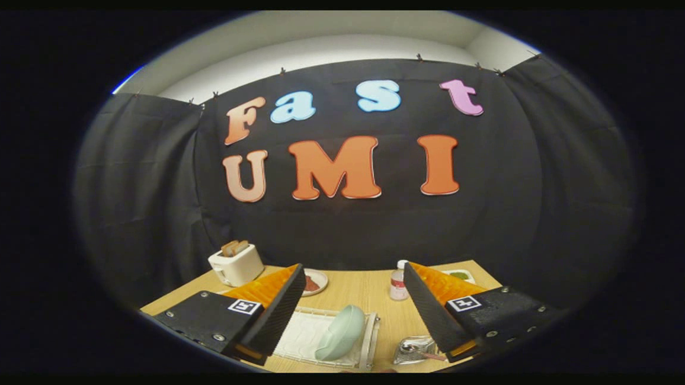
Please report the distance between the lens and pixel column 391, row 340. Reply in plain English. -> The estimated depth of pixel column 391, row 340 from the camera is 33.8cm.
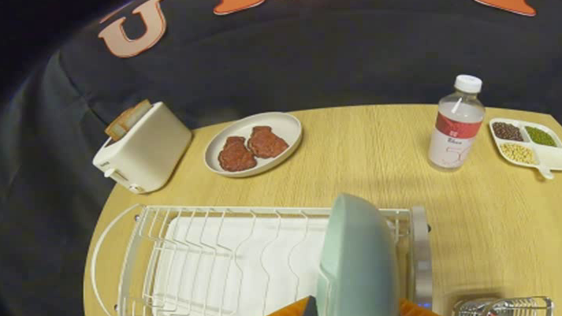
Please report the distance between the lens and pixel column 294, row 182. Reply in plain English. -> The estimated depth of pixel column 294, row 182 from the camera is 41.0cm.
